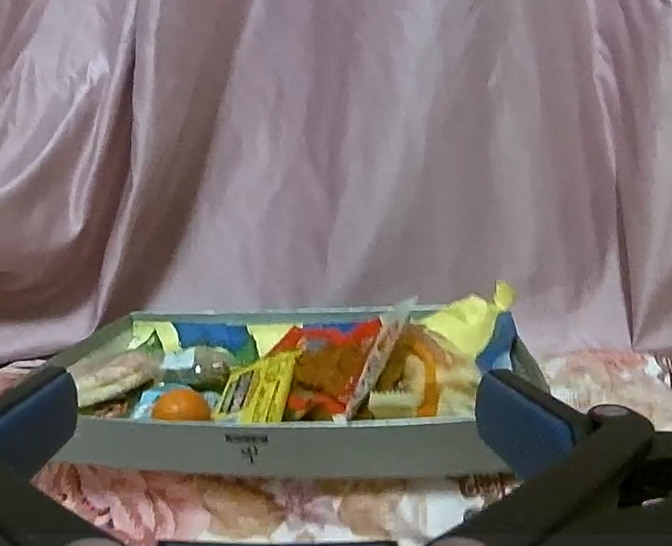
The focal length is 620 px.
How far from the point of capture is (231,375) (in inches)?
16.89

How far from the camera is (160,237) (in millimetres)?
702

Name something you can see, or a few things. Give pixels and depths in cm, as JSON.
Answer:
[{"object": "pink curtain", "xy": [336, 18], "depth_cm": 66.3}, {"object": "snack box", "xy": [296, 447], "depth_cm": 32.7}]

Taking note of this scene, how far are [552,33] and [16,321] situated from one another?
0.674 m

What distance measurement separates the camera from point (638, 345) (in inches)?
26.29

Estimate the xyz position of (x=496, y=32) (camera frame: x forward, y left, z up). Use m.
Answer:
(0.623, -0.178, 0.256)

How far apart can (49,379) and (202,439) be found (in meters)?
0.235

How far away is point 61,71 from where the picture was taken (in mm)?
638

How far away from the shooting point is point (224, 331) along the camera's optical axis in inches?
22.94

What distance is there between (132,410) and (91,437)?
6.8cm

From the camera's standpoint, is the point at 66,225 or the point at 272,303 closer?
the point at 66,225

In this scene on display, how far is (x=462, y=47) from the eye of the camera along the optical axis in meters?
0.621

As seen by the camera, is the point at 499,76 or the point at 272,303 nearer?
the point at 499,76

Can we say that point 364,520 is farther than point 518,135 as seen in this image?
No

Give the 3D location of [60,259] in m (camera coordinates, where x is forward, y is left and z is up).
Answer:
(0.592, 0.279, 0.011)

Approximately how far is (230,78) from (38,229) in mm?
299

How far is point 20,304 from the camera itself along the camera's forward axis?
59.2 centimetres

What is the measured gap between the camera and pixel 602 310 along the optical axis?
70.0 cm
